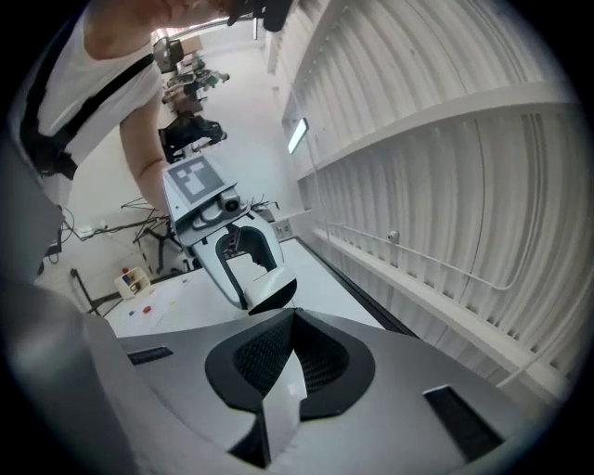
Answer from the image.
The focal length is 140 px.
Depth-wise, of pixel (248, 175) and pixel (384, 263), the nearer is pixel (384, 263).
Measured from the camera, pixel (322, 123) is 6.7 feet away.
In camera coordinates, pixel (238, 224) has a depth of 0.6 feet.
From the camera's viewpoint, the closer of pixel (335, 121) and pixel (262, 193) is pixel (335, 121).
